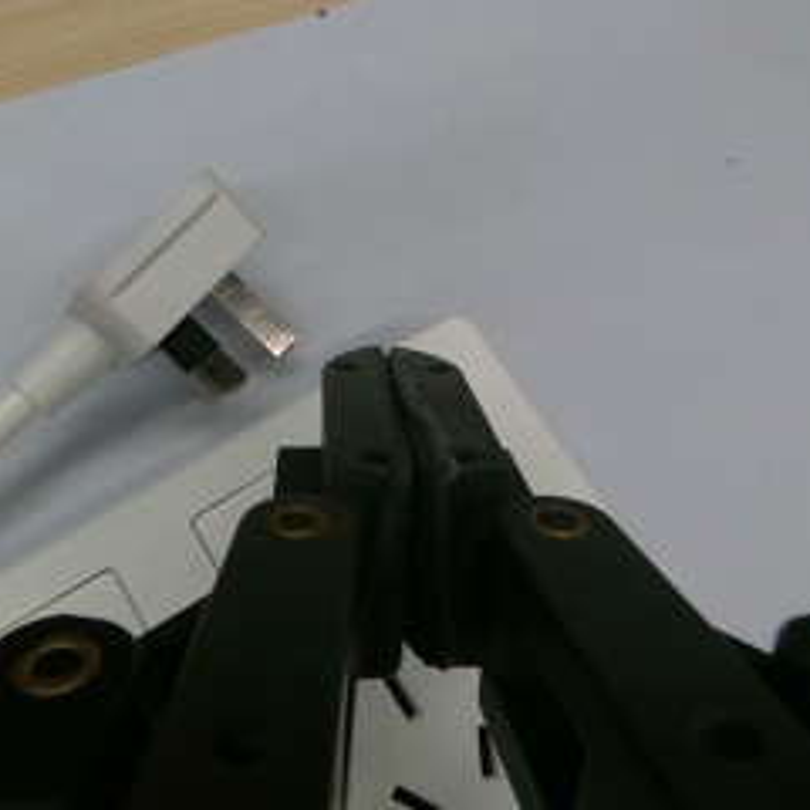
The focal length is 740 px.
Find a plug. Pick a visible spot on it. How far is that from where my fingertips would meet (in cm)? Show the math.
Where the fingertips would meet: at (399, 418), depth: about 11.2 cm
Plug: at (173, 271), depth: about 12.9 cm
Forward = object depth - fingertip depth = 12.9 - 11.2 = 1.7 cm
Right of the fingertips: about -3.8 cm
Down from the fingertips: about -2.6 cm
Total distance = sqrt(forward^2 + right^2 + down^2) = sqrt(1.7^2 + (-3.8)^2 + (-2.6)^2) = 4.9 cm
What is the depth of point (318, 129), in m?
0.180
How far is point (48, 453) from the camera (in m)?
0.151
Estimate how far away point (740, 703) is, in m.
0.052
